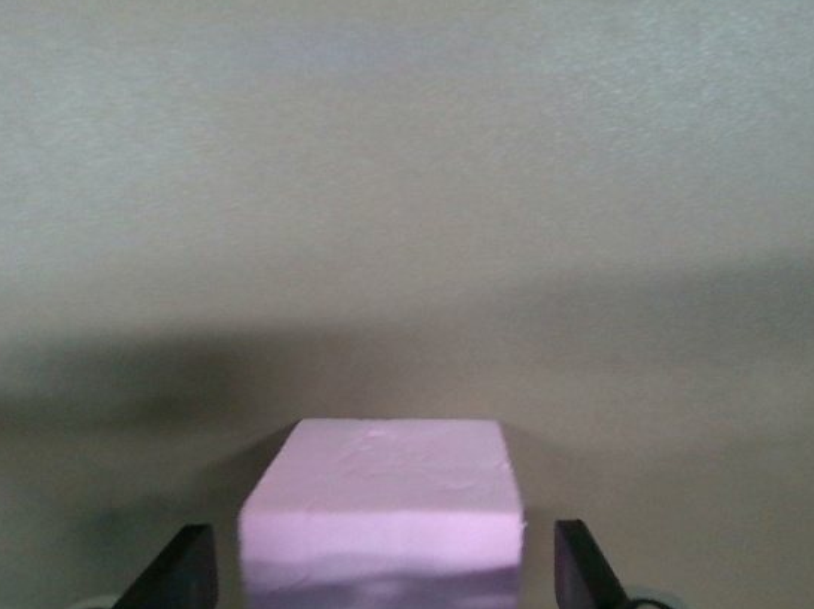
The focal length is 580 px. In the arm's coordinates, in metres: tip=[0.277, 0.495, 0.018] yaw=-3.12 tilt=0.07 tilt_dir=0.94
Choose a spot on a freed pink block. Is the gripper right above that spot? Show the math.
Freed pink block: at (380, 548)
Spot straight below the gripper: (387, 529)
Error right in the picture ≈ 0.001 m
Error up in the picture ≈ 0.013 m, ignoring height (the point only appears below the landing spot because of the viewpoint)
Picture right, in the arm's axes = (cos(yaw), sin(yaw)) = (cos(-3.12), sin(-3.12)) = (-1.000, -0.022)
Picture up, in the arm's axes = (-sin(yaw), cos(yaw)) = (0.022, -1.000)
Move = error right × picture right + error up × picture up = 0.001 × (-1.000, -0.022) + 0.013 × (0.022, -1.000) = (-0.001, -0.013) m
Target = tip + move = (0.277, 0.495) + (-0.001, -0.013) = (0.276, 0.482) m
Distance to move = √((-0.001)² + (-0.013)²) = 0.013 m
Lined up (within 0.02 m)? 0.013 < 0.02, so yes
